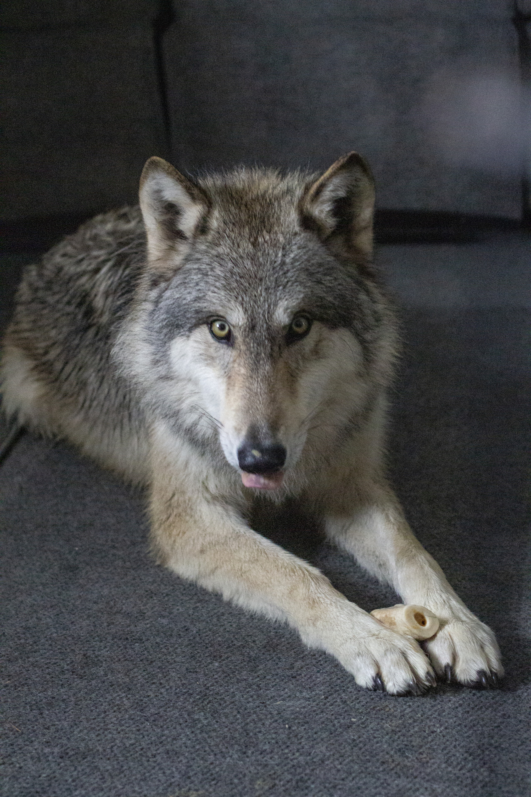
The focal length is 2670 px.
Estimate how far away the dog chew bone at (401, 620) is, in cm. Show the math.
Edges: (372, 610), (436, 632)
Physical size ≈ 5.6 cm
Size in pixels = √((436 − 372)² + (632 − 610)²) = 68 px
Depth = focal length × physical size / size in pixels = 2670 × 5.6 / 68 = 219.9 cm
